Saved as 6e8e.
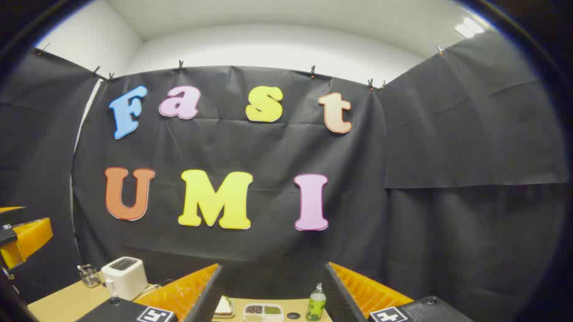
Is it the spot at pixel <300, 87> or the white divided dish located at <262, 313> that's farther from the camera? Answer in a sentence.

The spot at pixel <300, 87>, it's more distant.

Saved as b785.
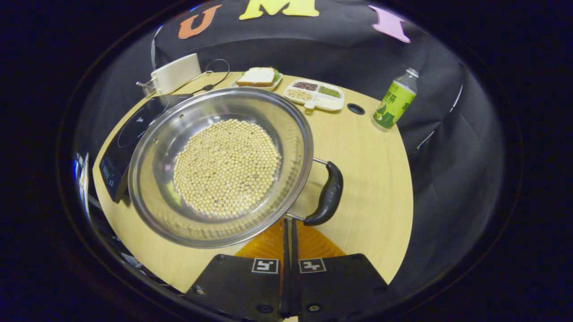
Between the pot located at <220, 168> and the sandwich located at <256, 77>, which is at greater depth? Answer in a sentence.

I'd go with the sandwich.

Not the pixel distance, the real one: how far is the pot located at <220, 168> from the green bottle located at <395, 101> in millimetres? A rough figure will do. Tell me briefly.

Approximately 387 mm.

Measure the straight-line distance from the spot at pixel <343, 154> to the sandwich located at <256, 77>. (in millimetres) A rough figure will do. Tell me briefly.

Roughly 355 mm.

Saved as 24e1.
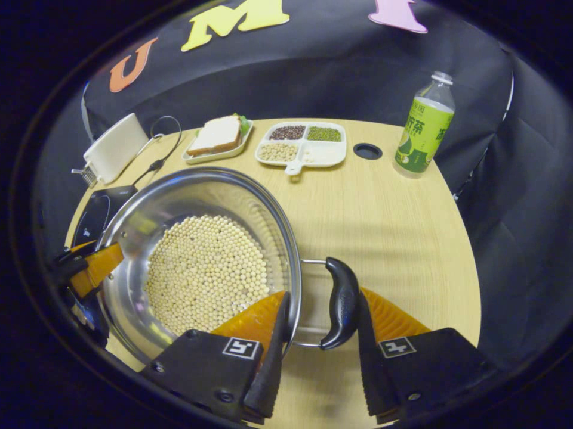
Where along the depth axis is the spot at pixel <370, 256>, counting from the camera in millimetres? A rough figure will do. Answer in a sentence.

The spot at pixel <370, 256> sits about 206 mm away.

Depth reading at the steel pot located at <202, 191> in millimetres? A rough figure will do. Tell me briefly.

Roughly 220 mm.

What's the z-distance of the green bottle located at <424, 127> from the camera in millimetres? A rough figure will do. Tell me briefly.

Roughly 190 mm from the viewpoint.

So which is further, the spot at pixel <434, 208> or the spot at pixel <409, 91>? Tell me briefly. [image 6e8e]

the spot at pixel <409, 91>

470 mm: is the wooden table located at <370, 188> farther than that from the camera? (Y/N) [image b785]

N

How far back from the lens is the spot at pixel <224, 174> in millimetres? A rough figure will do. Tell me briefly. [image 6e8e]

About 927 mm from the camera.

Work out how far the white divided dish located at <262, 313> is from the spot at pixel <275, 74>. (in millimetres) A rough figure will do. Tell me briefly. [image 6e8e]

Straight line: 1388 mm.

